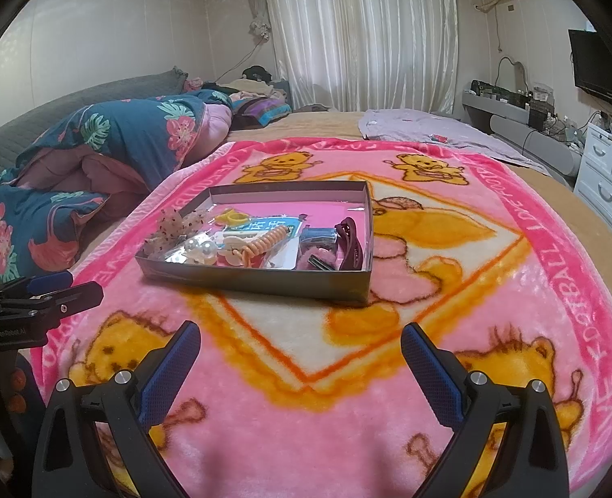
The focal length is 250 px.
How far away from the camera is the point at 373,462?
0.386 ft

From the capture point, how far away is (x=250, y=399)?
16.3 cm

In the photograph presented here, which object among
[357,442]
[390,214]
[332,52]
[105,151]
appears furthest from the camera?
[332,52]

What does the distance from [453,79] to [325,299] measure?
10.055 ft

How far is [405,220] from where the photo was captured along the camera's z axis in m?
0.360

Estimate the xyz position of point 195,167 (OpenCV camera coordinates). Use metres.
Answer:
(-0.315, -0.238, 0.639)

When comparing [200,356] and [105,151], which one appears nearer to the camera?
[200,356]

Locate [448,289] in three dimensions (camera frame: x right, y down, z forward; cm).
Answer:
(15.8, 4.4, 23.9)

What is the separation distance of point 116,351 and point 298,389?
20.1cm

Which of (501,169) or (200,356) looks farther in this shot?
(501,169)

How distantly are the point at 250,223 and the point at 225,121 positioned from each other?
875 mm

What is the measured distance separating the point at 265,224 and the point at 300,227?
0.185 ft

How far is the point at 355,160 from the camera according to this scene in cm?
60.1

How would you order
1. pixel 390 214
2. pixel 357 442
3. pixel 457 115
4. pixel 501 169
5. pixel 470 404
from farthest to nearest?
pixel 457 115, pixel 501 169, pixel 390 214, pixel 357 442, pixel 470 404

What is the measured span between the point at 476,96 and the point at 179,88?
9.475ft

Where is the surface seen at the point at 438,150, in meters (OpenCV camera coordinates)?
(0.405, -0.301, 0.637)

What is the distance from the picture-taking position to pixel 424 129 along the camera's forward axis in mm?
908

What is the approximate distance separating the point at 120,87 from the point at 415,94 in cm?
277.1

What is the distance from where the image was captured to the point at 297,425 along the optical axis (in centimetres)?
14.5

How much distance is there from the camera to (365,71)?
6.893ft

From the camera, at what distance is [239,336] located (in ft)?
0.709

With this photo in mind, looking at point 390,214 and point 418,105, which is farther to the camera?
point 418,105

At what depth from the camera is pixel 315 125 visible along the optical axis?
3.629ft
